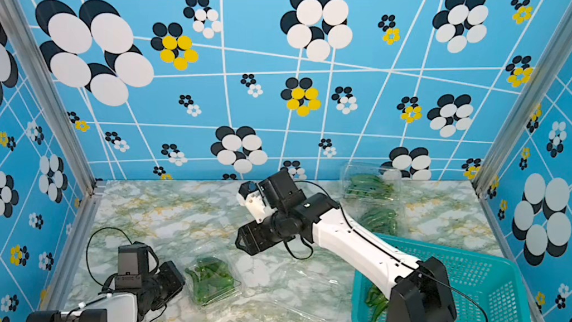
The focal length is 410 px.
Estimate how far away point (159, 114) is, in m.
1.095
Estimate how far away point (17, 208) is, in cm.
92.4
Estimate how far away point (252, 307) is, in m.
0.983
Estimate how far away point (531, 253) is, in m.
1.050
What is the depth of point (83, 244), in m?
1.111
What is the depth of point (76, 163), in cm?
119.3
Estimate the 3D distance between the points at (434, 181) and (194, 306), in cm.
81.2
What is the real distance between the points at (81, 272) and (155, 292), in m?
0.325
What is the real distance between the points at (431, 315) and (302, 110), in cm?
65.3
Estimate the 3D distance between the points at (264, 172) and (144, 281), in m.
0.553
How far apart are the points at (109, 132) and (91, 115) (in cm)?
6.7
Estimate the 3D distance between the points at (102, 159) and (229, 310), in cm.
59.6
